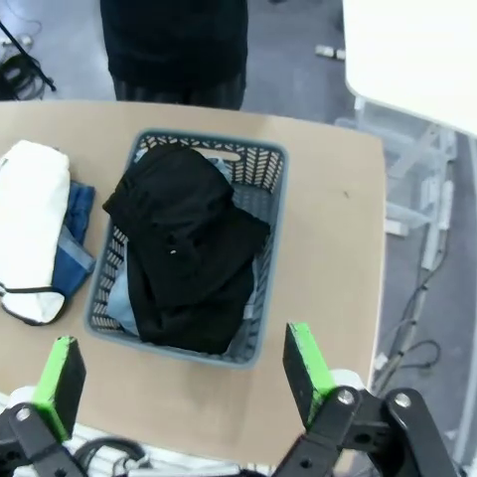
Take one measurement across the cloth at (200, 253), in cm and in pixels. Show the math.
True size ~ 18.0 cm
Edges: (123, 232), (251, 268)
Size in pixels = sqrt((251 - 123)**2 + (268 - 232)**2) = 133 px
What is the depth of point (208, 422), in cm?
49.9
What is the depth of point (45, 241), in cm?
54.2
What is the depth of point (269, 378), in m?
0.511
